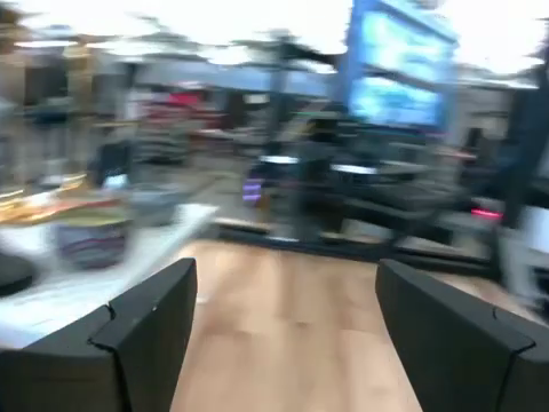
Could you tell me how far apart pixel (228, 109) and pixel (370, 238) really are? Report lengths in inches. 102.3
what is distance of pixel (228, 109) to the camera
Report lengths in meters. 3.119
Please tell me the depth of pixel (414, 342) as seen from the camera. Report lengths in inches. 3.5
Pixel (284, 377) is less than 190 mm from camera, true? no
